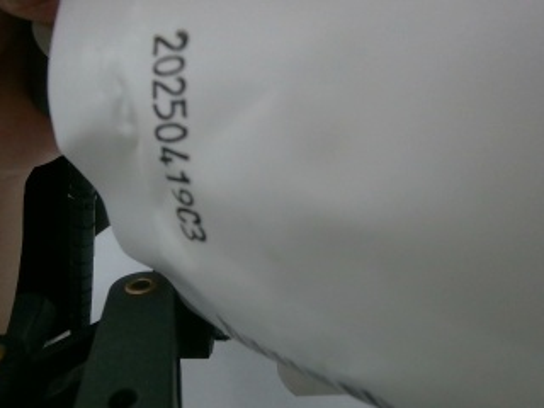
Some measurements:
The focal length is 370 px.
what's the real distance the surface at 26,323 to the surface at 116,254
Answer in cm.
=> 9.3
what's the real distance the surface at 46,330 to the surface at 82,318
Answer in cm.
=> 2.6
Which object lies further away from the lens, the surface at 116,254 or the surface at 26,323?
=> surface at 116,254
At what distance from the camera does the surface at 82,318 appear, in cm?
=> 29.9
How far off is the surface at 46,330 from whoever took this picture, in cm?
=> 28.8
